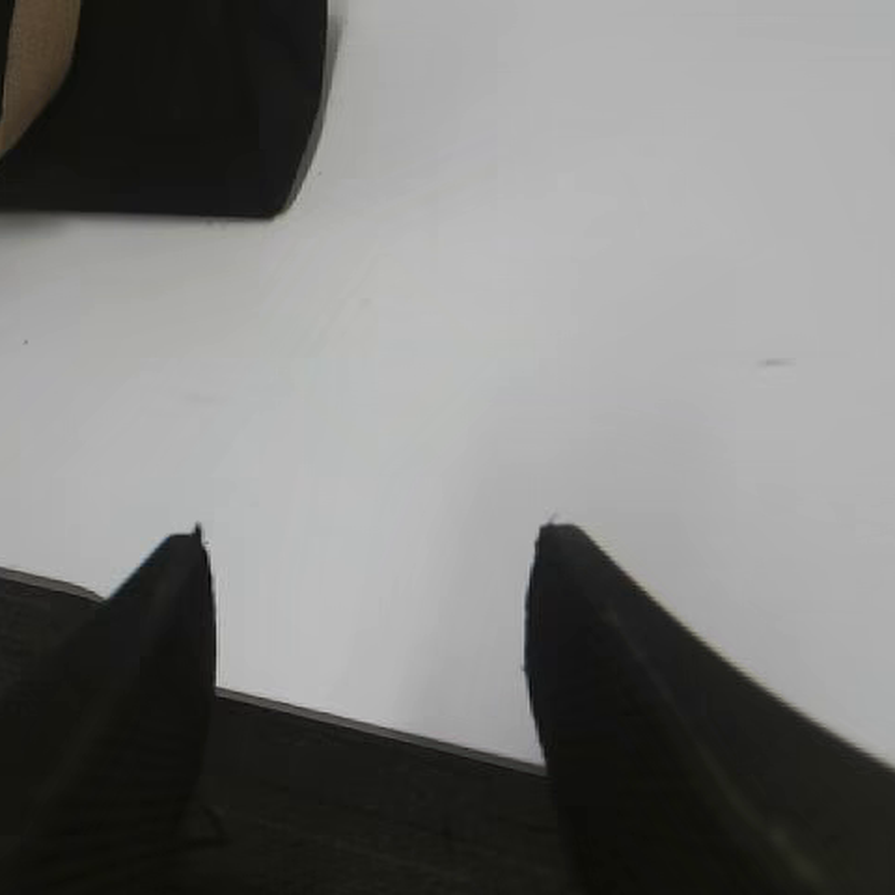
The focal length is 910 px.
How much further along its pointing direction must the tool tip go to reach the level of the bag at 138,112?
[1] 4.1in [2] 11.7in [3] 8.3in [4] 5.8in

[2]

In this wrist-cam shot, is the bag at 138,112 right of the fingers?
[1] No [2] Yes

[1]

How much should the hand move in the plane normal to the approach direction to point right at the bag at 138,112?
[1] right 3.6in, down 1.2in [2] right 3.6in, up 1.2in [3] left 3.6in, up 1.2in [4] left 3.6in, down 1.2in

[3]

